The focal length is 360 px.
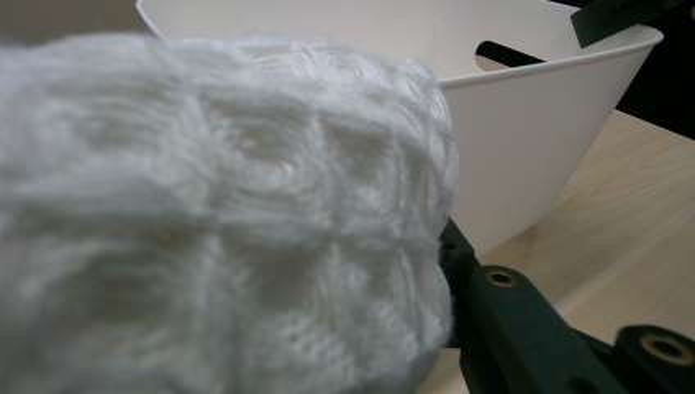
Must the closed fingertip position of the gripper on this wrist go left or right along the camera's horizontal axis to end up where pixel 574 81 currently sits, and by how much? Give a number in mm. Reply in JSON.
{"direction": "right", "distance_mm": 96}

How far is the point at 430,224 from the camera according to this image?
0.239 feet

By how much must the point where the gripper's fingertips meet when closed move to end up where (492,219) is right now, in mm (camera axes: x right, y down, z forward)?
(79, 6, 103)

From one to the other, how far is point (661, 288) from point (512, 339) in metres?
0.27

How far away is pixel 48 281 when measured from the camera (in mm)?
40

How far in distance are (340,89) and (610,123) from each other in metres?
0.52

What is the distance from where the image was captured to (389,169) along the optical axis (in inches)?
2.52

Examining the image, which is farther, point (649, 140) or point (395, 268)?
point (649, 140)

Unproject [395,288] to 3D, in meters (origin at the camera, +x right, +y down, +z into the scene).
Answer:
(0.009, 0.016, 0.063)

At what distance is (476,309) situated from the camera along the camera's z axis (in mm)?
74

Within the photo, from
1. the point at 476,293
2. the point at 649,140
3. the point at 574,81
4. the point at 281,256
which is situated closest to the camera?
the point at 281,256

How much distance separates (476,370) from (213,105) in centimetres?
7.1

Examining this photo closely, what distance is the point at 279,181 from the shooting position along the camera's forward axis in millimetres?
54

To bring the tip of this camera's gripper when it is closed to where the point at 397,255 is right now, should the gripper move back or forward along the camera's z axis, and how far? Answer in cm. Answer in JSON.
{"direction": "back", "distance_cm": 5.0}

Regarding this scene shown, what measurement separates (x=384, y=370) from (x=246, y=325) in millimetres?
24

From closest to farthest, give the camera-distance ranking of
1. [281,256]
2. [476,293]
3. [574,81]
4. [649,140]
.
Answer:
[281,256] → [476,293] → [574,81] → [649,140]

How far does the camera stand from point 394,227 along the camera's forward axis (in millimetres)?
64

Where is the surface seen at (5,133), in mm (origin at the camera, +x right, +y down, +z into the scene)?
(-41, -8, 43)

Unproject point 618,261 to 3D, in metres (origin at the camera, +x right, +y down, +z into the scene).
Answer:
(0.206, 0.049, 0.268)

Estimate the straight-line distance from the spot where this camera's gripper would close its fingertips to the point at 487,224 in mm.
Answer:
130

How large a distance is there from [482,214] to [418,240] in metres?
0.15

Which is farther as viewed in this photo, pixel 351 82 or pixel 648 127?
pixel 648 127

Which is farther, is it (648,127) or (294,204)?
(648,127)

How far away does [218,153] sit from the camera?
50 millimetres

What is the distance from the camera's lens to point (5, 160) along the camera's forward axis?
41mm

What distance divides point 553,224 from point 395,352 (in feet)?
0.94

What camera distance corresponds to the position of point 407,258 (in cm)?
6.5
